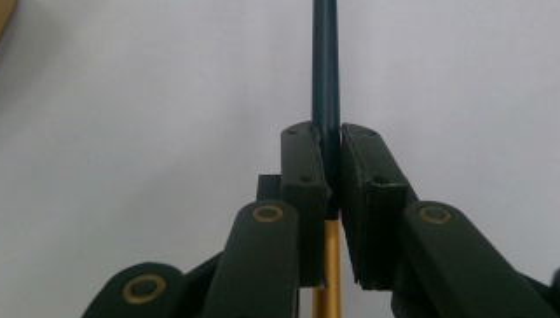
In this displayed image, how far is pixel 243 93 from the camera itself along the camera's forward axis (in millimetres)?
140

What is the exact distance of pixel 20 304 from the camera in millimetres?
124

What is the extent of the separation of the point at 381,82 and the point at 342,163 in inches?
2.26

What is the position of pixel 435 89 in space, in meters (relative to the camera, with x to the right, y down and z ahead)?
(0.060, -0.027, 0.144)

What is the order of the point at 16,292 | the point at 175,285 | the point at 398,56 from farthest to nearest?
the point at 398,56 > the point at 16,292 > the point at 175,285

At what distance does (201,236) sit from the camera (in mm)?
131

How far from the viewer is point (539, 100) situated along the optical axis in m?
0.14

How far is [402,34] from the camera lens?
14.7 centimetres

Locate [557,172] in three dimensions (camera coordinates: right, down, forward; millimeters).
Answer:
(106, 5, 140)

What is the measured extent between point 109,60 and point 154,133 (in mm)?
33

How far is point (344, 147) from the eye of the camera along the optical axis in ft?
0.33

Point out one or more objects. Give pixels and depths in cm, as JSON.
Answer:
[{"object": "pencil", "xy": [325, 48], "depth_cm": 11.4}]

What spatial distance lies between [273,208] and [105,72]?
0.321 ft

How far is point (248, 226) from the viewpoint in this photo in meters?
0.07

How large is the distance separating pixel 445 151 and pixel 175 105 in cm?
10.1

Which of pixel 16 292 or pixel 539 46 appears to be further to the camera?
pixel 539 46

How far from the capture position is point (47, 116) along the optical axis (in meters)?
0.14

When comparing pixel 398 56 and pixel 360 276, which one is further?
pixel 398 56
